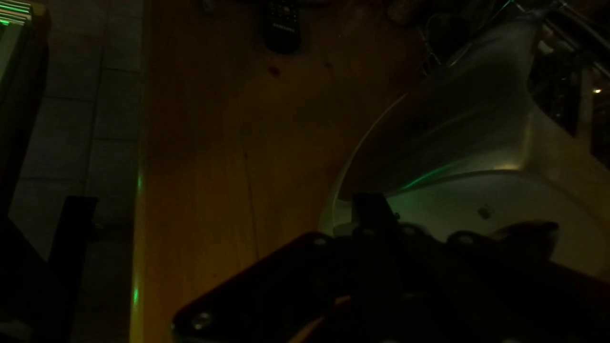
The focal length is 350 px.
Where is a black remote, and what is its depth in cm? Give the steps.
Pixel: (280, 17)
Endpoints: (264, 26), (299, 26)
Apparent span = 299 - 264 = 35 px
Actual span ~ 4.1 cm
Distance = focal length * actual span / apparent span = 350 * 4.1 / 35 = 41.0 cm
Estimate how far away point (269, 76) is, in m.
0.374
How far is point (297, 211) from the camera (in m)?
0.310
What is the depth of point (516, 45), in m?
0.219
